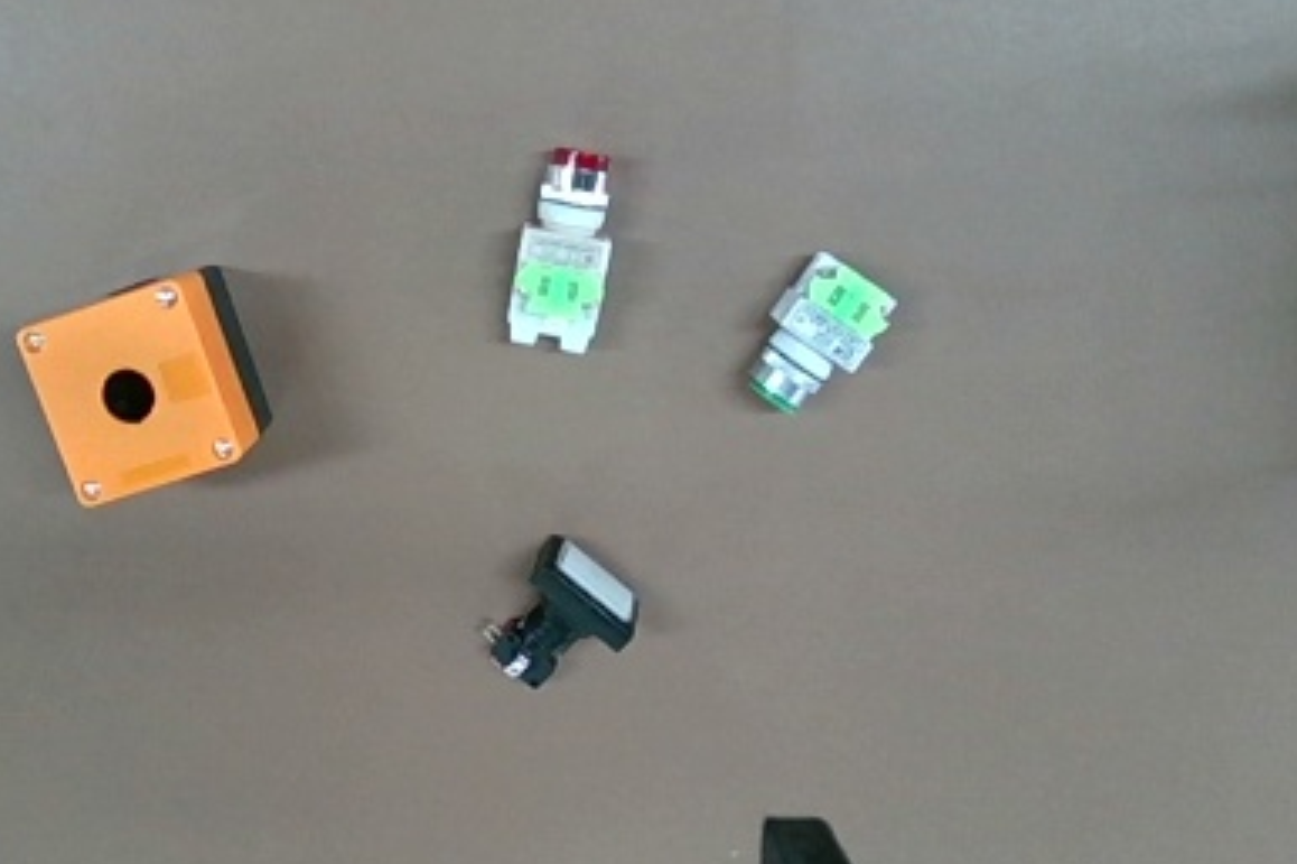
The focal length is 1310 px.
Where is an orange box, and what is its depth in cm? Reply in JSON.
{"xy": [146, 381], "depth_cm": 53.0}
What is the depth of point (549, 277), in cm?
53.7
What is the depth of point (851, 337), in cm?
53.3
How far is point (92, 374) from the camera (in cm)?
51.8
